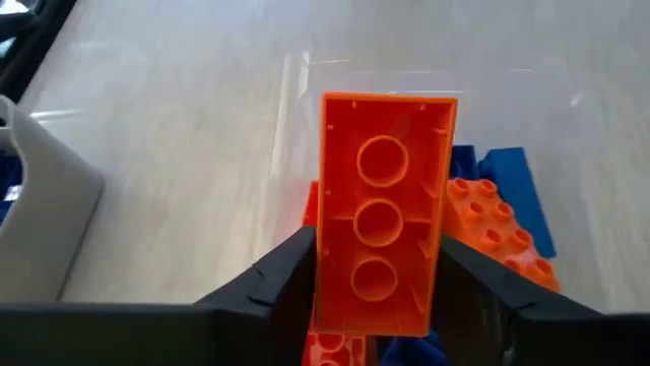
Length of the orange brick at pixel (x=383, y=241) (longest side)?

At its longest, the orange brick at pixel (x=383, y=241) measures roughly 0.063 meters.

Quick one: depth of the orange brick at pixel (x=383, y=241)?

The photo places the orange brick at pixel (x=383, y=241) at a depth of 0.085 meters.

Quick check: width of the orange brick at pixel (x=383, y=241)?

The span of the orange brick at pixel (x=383, y=241) from edge to edge is 0.032 meters.

